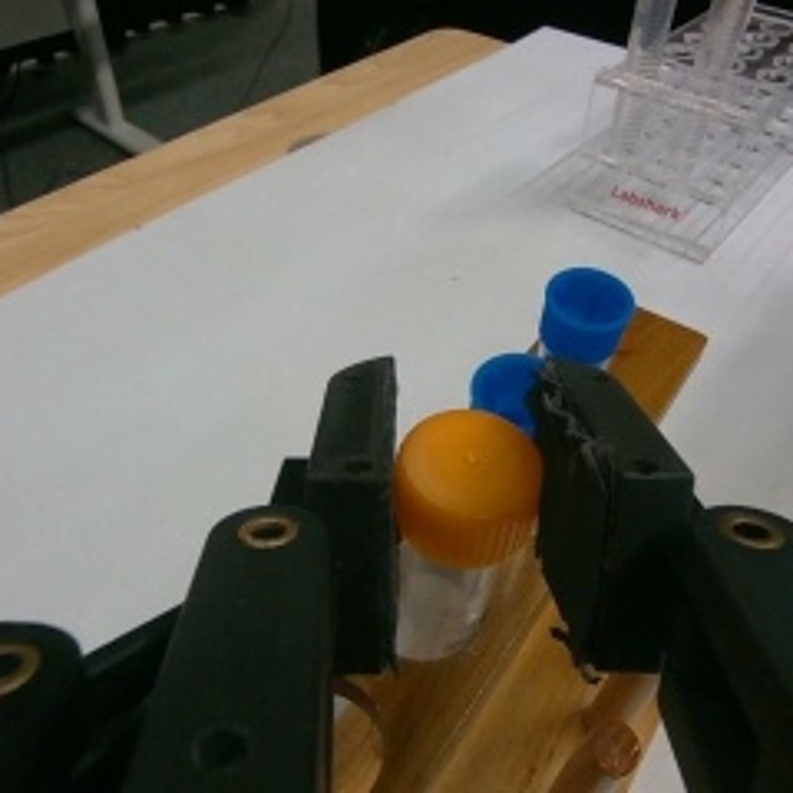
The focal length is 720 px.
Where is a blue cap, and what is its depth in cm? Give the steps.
Location: (593, 305)
Opposite edges: (546, 305), (626, 324)
Span in pixels = √((626 − 546)² + (324 − 305)²) = 82 px
Real span ≈ 1.5 cm
Depth = focal length × real span / span in pixels = 720 × 1.5 / 82 = 13.2 cm
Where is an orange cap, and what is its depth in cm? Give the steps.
Location: (470, 457)
Opposite edges: (467, 411), (467, 566)
Span in pixels = 566 − 411 = 155 px
Real span ≈ 2.1 cm
Depth = focal length × real span / span in pixels = 720 × 2.1 / 155 = 9.8 cm
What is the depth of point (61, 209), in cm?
40.8
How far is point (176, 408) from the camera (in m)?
0.275
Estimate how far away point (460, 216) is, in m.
0.379
